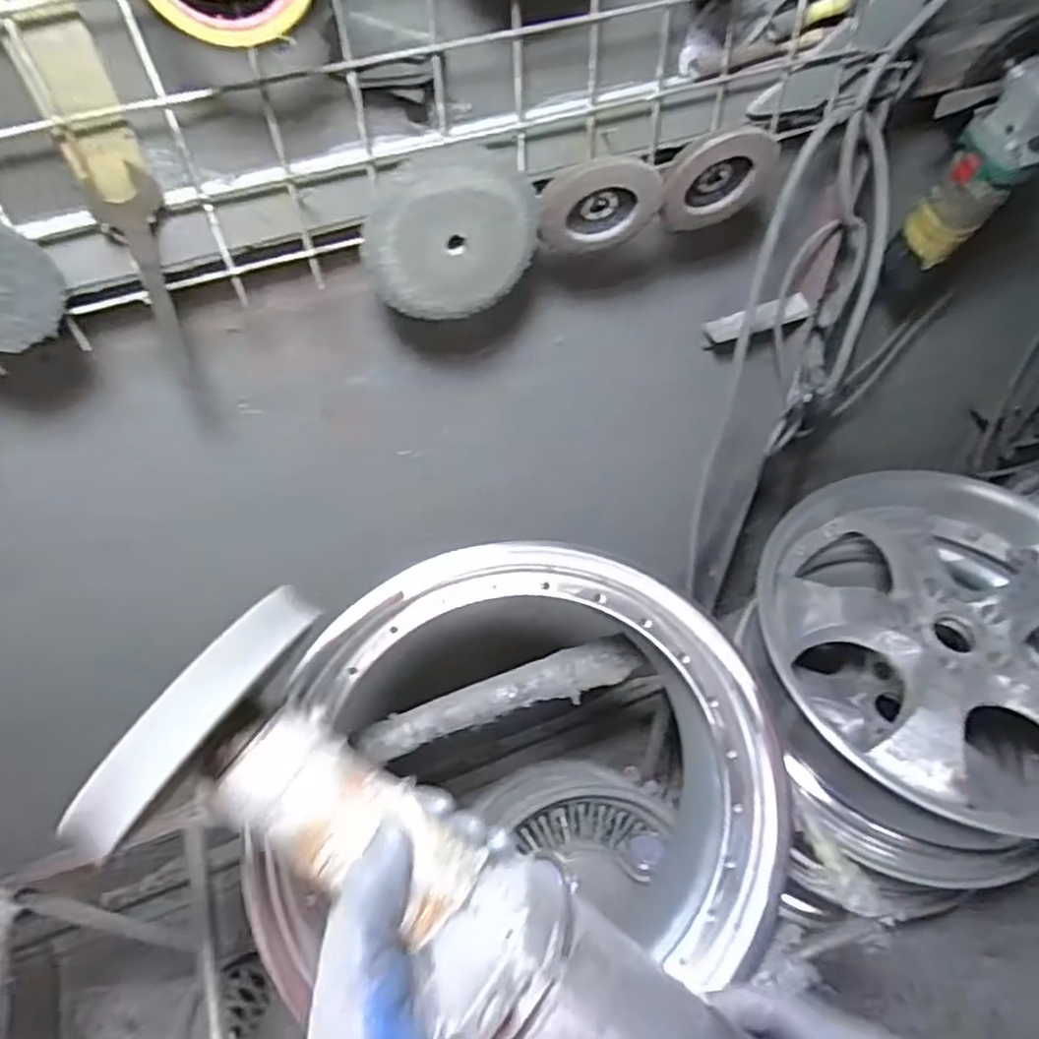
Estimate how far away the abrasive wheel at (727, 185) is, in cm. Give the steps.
Opposite edges: (661, 205), (779, 146)
Actual size ≈ 10.8 cm
Apparent size = √((779 − 661)² + (205 − 146)²) = 132 px
Focal length ≈ 720 px
Distance from the camera = focal length × actual size / apparent size = 720 × 10.8 / 132 = 58.9 cm
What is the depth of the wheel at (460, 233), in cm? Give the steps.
Opposite edges: (362, 233), (536, 233)
Actual size ≈ 13.4 cm
Apparent size = 536 − 362 = 174 px
Distance from the camera = focal length × actual size / apparent size = 720 × 13.4 / 174 = 55.4 cm
